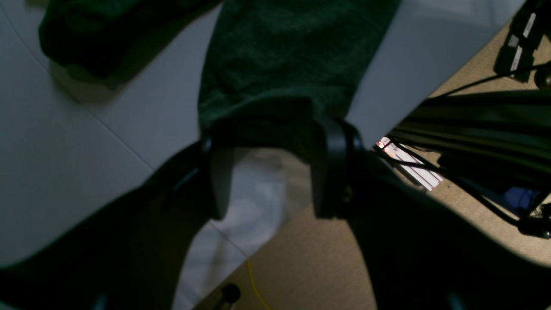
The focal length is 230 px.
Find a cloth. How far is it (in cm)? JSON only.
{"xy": [293, 48], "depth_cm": 14.9}
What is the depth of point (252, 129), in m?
0.155
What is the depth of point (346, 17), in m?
0.142
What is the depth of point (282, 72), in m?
0.153
